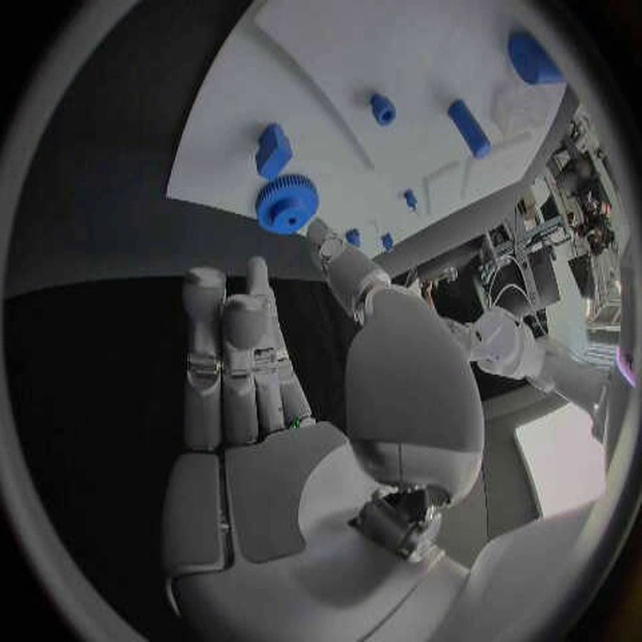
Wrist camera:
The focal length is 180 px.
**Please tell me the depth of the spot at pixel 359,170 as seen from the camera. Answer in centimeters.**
roughly 14.8 cm

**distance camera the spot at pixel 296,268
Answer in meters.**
roughly 0.333 m

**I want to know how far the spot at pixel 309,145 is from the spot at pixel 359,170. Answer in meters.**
roughly 0.060 m

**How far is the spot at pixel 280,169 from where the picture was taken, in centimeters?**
roughly 9.5 cm

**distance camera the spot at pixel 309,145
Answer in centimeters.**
roughly 11.1 cm

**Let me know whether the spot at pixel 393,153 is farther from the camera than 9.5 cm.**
yes

